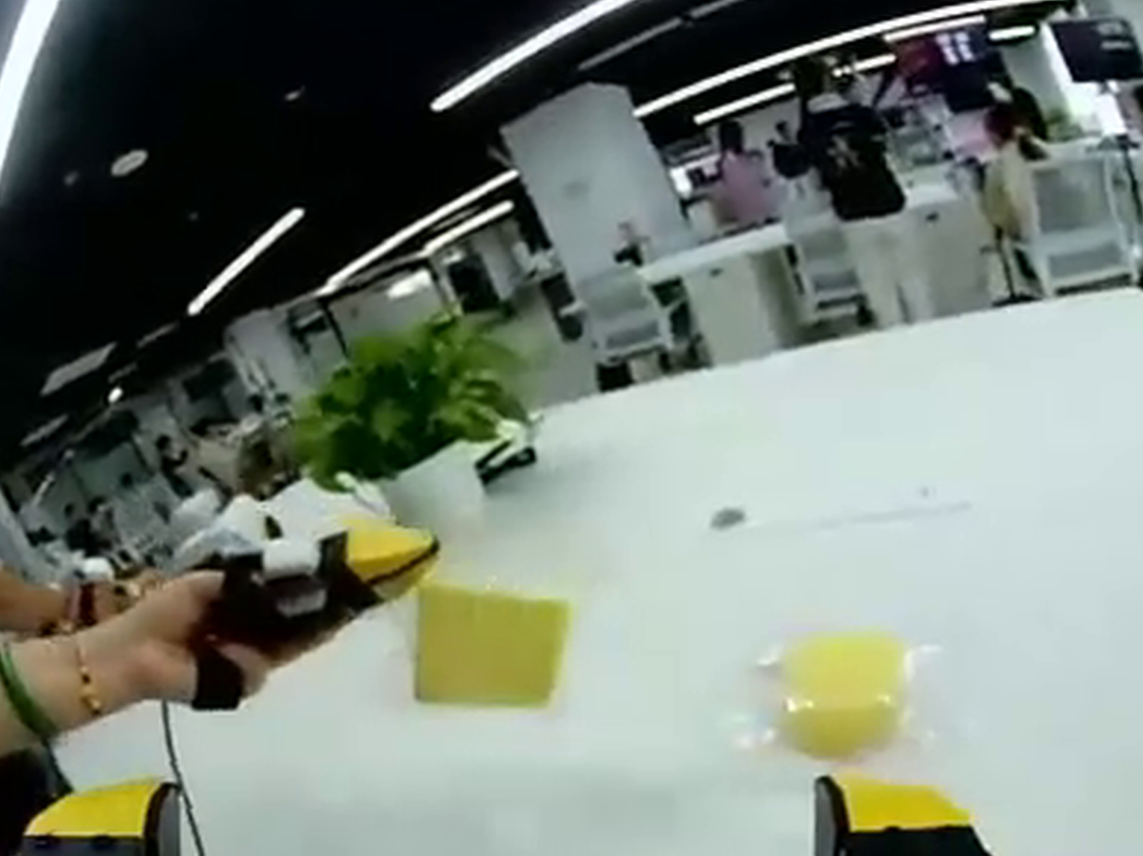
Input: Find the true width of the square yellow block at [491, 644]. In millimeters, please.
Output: Probably around 81 millimeters.
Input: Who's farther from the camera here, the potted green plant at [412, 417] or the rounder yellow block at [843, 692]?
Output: The more distant is the potted green plant.
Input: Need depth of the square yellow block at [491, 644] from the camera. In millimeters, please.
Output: Approximately 341 millimeters.
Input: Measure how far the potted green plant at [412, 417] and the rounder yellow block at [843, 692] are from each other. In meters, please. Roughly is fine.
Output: My estimate is 0.65 meters.
